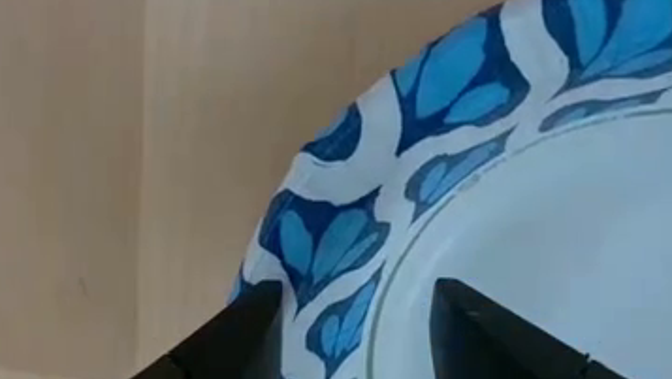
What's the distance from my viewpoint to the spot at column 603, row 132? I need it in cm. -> Around 11.9 centimetres
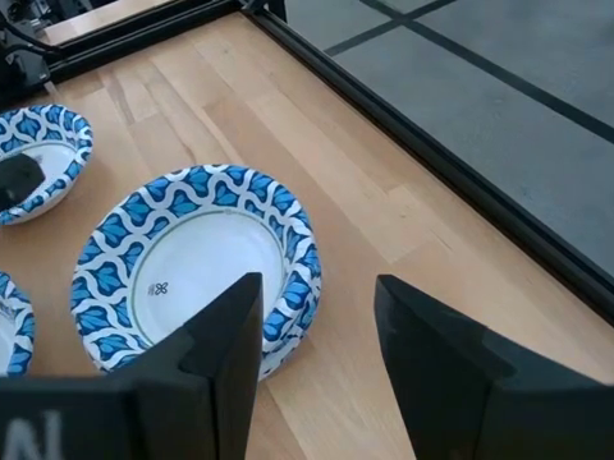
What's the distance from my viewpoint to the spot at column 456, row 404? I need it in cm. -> Around 7.0 centimetres
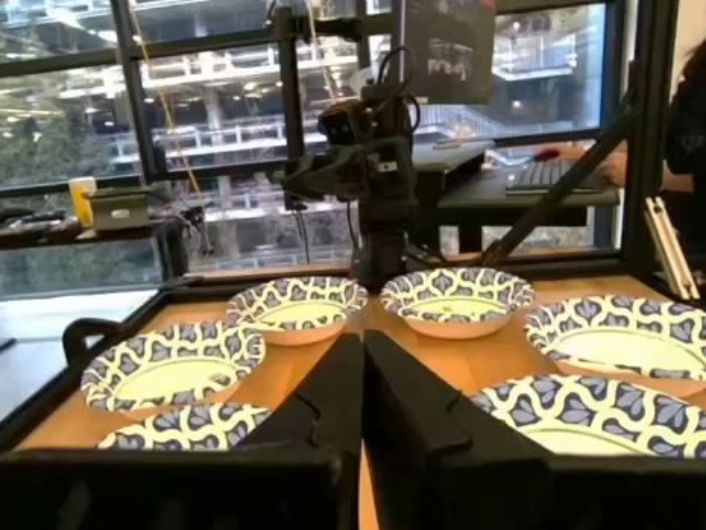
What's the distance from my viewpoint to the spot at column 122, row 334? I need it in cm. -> Around 63.5 centimetres
